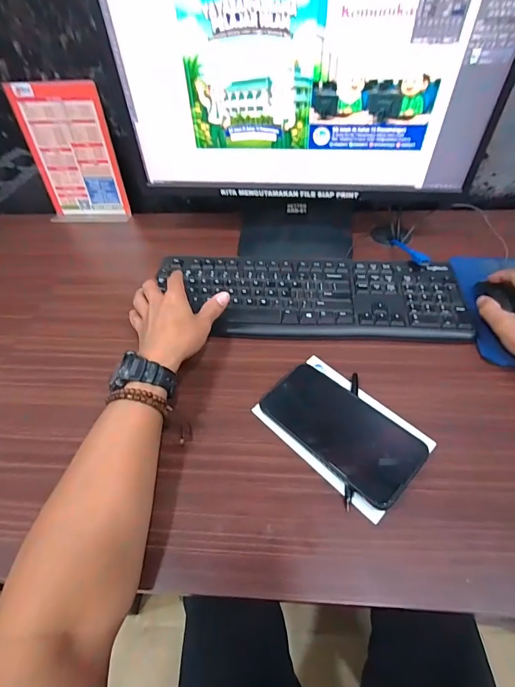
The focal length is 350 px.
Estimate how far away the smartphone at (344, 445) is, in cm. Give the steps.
Edges: (272, 388), (409, 483)
True span across the view ~ 17.4 cm
Apparent span = sqrt((409 - 272)**2 + (483 - 388)**2) = 167 px
Depth = focal length * true span / apparent span = 350 * 17.4 / 167 = 36.5 cm
